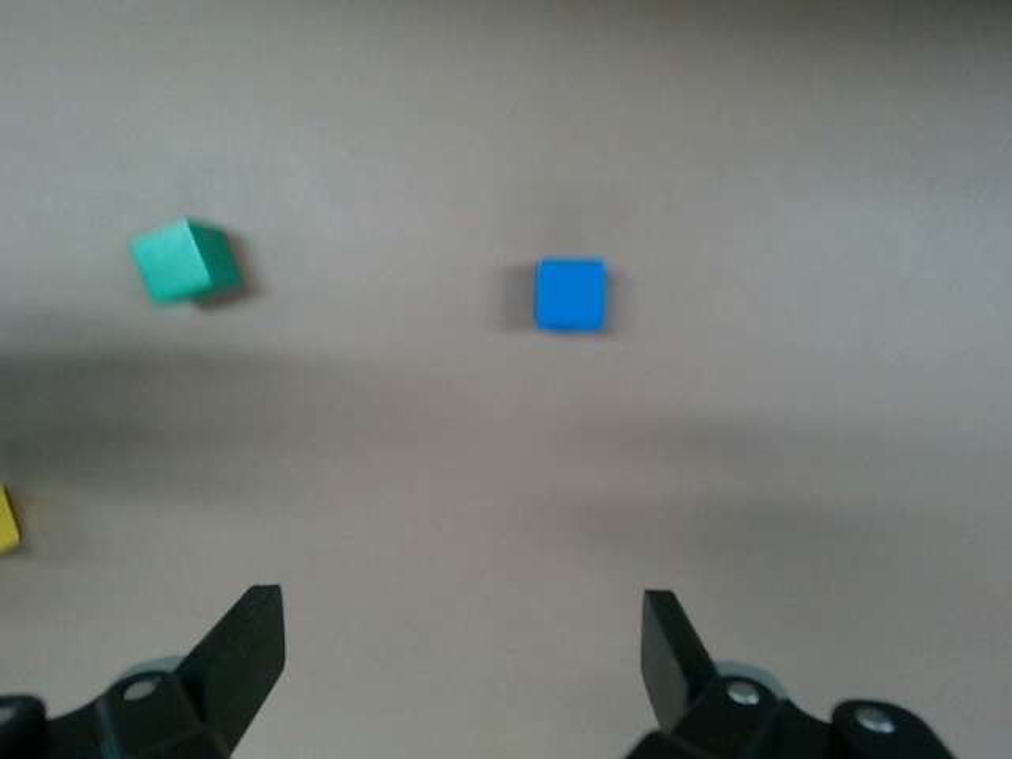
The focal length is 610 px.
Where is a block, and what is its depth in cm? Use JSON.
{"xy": [184, 260], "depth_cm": 44.2}
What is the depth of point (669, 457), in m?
0.514
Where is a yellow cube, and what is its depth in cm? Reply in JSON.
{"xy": [8, 528], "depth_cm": 51.6}
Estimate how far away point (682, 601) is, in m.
0.534
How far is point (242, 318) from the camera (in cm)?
49.9
